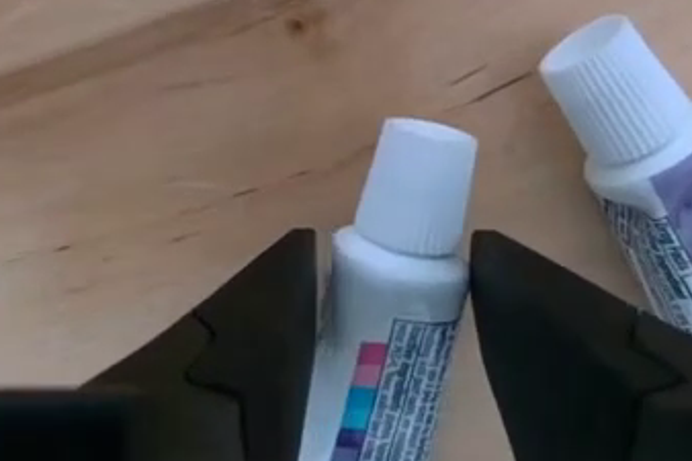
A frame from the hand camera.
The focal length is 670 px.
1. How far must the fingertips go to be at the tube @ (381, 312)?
About 14 millimetres
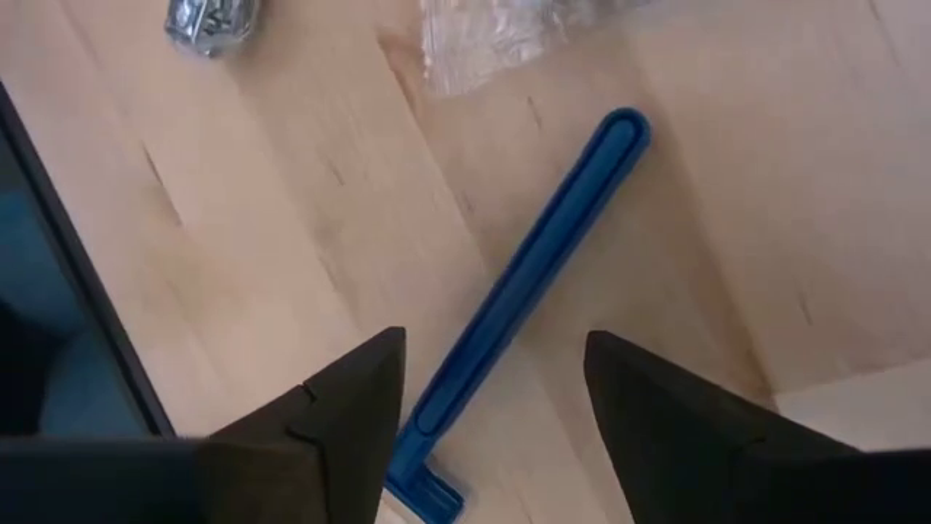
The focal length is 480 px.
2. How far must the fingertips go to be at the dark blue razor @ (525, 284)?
About 16 millimetres
